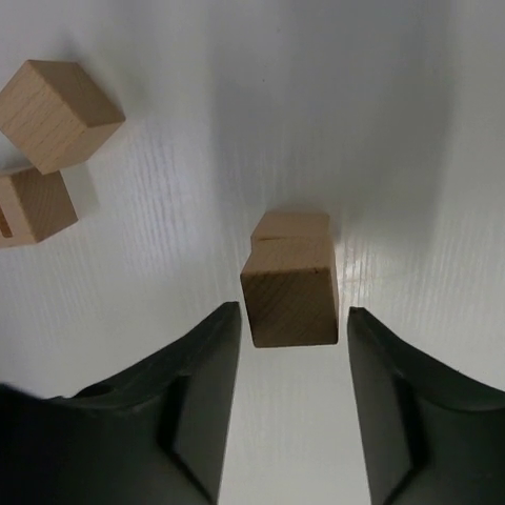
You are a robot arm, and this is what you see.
Operator: Hey, is the plain cube @ [55, 101] off to the left of your fingertips? Return a boolean.
Robot: true
Operator: Which side should the gripper move toward to decrease its distance from the slotted cube @ [12, 208]?
Robot: left
Operator: Given the tower @ [290, 289], is the plain cube @ [55, 101] left or right of it in the image?
Robot: left
Operator: Direction in the image for moving the tower @ [290, 289] to the plain cube @ [55, 101]? Answer up or down.
Robot: up
Operator: To get the plain cube @ [55, 101] onto the slotted cube @ [12, 208], is the required image direction down or up?
Robot: down
